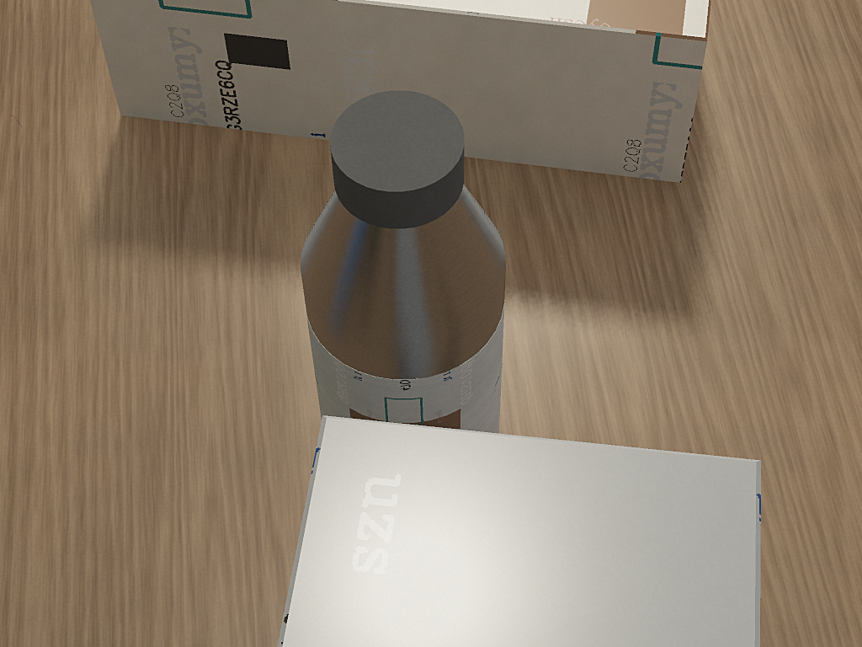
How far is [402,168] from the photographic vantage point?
1.100 ft

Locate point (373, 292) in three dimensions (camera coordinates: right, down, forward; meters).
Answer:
(-0.013, -0.007, 0.356)

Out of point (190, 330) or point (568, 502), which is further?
point (190, 330)

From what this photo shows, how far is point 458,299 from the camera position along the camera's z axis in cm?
36.0

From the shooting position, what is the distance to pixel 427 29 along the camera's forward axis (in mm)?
482

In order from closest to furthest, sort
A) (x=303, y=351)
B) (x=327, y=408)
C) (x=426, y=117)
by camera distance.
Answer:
(x=426, y=117) < (x=327, y=408) < (x=303, y=351)

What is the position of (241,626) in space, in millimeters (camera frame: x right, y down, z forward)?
(-54, 86, 432)

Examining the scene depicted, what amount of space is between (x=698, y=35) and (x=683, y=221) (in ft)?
0.23

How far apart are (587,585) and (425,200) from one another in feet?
0.49

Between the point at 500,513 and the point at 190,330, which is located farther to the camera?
the point at 190,330

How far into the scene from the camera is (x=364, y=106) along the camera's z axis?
0.35m

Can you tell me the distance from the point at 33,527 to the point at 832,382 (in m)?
0.25

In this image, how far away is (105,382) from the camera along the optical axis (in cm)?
47.9

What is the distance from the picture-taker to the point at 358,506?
21.0cm

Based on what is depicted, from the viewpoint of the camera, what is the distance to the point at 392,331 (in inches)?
14.18

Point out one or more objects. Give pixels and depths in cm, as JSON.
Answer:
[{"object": "bottle", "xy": [405, 274], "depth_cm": 35.2}]

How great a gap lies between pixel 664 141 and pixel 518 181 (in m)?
0.05

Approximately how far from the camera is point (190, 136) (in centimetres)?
53.7
